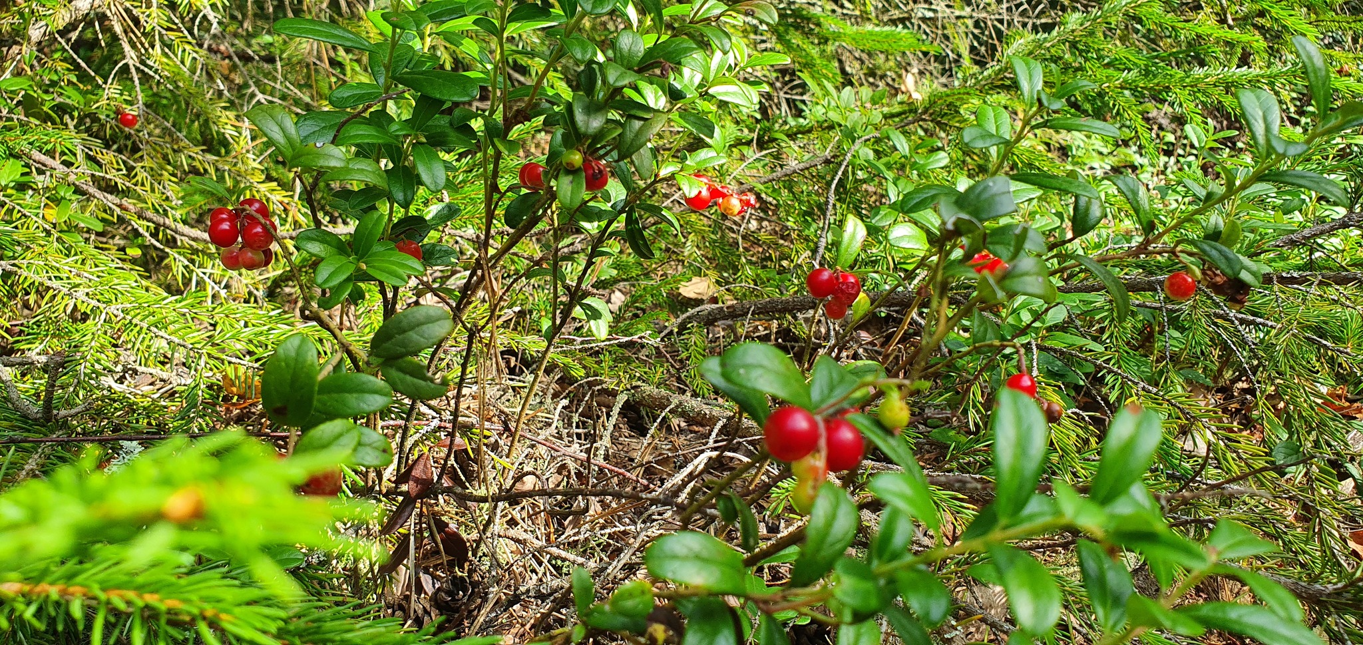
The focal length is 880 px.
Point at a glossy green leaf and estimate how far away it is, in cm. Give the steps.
Location: (1017, 450)
Edges: (1011, 517), (1019, 391)
Apparent size = sqrt((1019 - 1011)^2 + (517 - 391)^2) = 126 px
Actual size: about 1.9 cm
Depth = focal length * actual size / apparent size = 880 * 1.9 / 126 = 13.3 cm
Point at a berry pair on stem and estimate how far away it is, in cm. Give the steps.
Location: (811, 449)
Edges: (767, 421), (849, 469)
Apparent size = sqrt((849 - 767)^2 + (469 - 421)^2) = 95 px
Actual size: about 1.4 cm
Depth = focal length * actual size / apparent size = 880 * 1.4 / 95 = 13.0 cm
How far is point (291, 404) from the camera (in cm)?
14.6
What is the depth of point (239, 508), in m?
0.08
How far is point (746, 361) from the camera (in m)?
0.14
